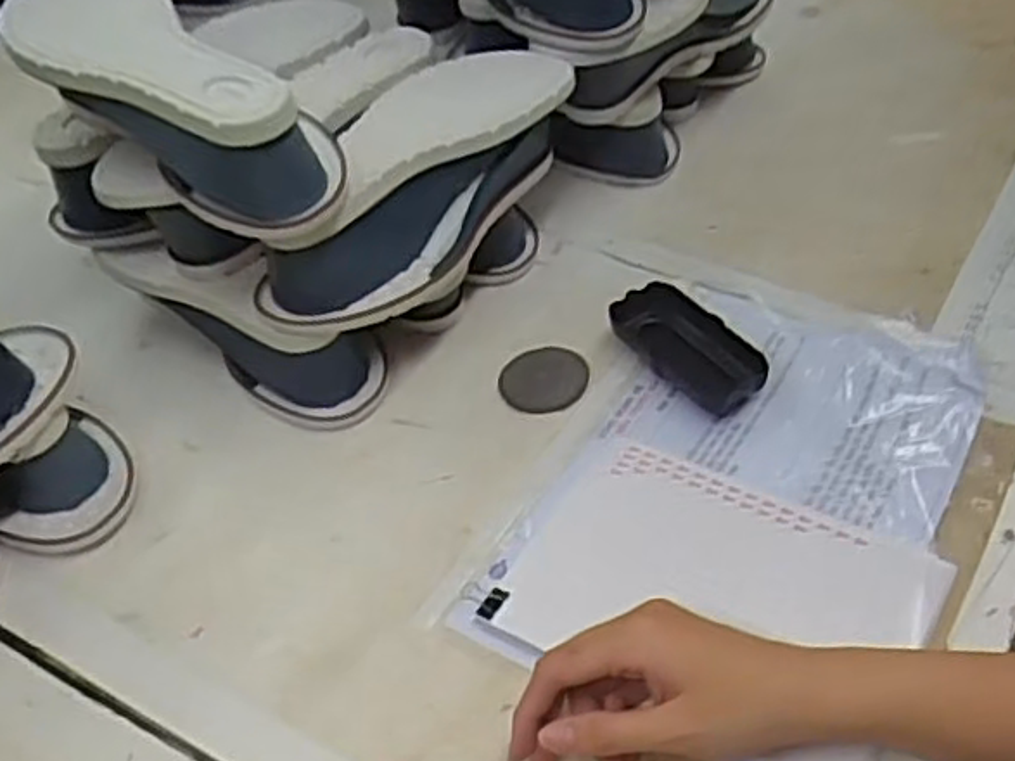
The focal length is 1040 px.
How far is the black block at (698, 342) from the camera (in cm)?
66.7
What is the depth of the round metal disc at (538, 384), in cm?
67.6
